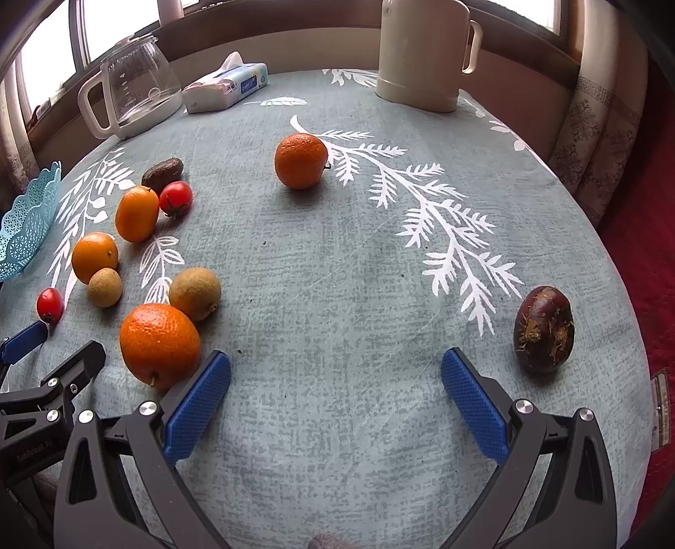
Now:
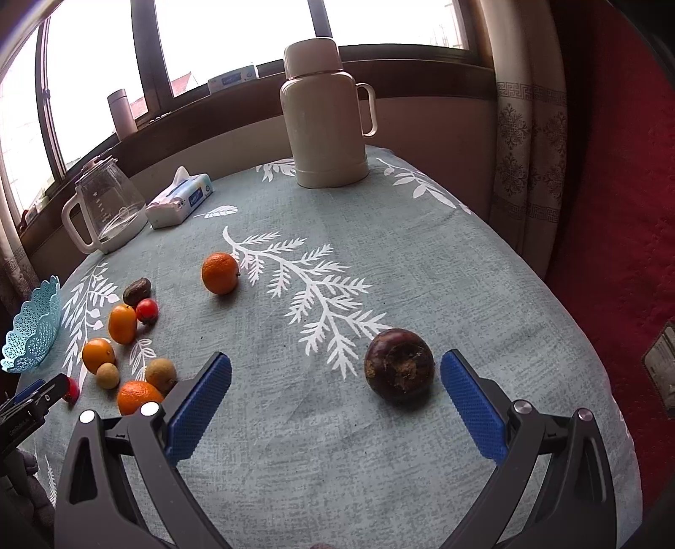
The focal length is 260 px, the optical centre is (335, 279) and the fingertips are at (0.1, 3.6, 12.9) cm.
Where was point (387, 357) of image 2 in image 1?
[552, 320]
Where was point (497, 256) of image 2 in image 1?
[597, 241]
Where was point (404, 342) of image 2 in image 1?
[565, 306]
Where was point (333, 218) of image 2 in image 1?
[433, 138]
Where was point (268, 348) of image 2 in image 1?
[379, 274]
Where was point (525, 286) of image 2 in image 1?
[618, 282]
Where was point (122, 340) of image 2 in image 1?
[132, 236]
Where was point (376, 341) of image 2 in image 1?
[535, 296]
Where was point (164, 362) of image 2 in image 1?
[206, 274]
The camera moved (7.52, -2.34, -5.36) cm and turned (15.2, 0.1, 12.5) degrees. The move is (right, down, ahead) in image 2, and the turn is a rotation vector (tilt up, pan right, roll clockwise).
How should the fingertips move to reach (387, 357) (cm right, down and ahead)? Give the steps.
In image 1: (552, 320)
Lens distortion: too large to triangulate
Depth ~ 13.6 cm
Right of the camera ~ 2.8 cm
Down from the camera ~ 4.3 cm
From the fingertips = (right, down, depth) - fingertips = (2.8, 4.3, 13.6) - (0.1, 3.6, 12.9) = (2.7, 0.7, 0.7) cm
Would closing now pinch that exact spot? maybe
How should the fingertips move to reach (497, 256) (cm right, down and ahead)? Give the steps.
In image 1: (597, 241)
Lens distortion: too large to triangulate
Depth ~ 20.2 cm
Right of the camera ~ 14.7 cm
Down from the camera ~ -2.1 cm
From the fingertips = (right, down, depth) - fingertips = (14.7, -2.1, 20.2) - (0.1, 3.6, 12.9) = (14.6, -5.7, 7.3) cm
Would closing now pinch that exact spot? no
